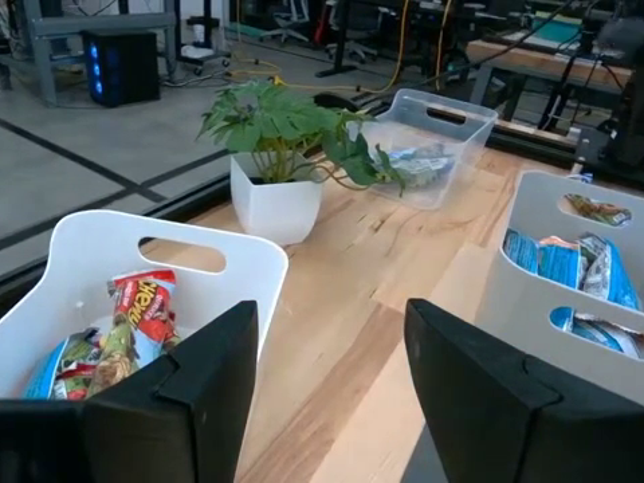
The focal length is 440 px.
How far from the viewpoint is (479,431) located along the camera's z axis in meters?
0.073

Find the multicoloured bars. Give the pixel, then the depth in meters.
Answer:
[120,337], 0.217 meters

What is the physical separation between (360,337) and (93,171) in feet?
8.477

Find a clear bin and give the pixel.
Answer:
(427,134)

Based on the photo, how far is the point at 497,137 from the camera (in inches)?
28.26

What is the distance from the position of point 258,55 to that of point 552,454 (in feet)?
17.614

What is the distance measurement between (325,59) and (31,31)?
9.868 ft

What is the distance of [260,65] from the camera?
15.184 ft

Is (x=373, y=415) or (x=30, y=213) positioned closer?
(x=373, y=415)

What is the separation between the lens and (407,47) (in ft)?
13.878

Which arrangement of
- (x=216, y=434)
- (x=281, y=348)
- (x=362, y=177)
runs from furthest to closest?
(x=362, y=177), (x=281, y=348), (x=216, y=434)

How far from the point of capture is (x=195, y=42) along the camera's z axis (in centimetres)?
482.7

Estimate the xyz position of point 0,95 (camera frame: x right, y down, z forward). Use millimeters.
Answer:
(-2547, -1156, 3274)

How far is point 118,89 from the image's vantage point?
11.007 feet

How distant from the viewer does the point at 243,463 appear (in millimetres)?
223

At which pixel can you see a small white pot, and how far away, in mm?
(275, 205), 366 mm

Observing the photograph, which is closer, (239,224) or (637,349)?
(637,349)

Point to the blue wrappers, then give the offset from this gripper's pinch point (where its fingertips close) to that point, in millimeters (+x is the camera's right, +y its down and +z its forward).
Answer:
[574, 270], offset (189, 2, 232)

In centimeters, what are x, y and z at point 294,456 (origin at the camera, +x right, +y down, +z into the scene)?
(-1.5, 11.6, 23.1)

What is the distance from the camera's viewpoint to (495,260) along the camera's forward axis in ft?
0.949

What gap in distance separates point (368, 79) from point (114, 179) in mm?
2930
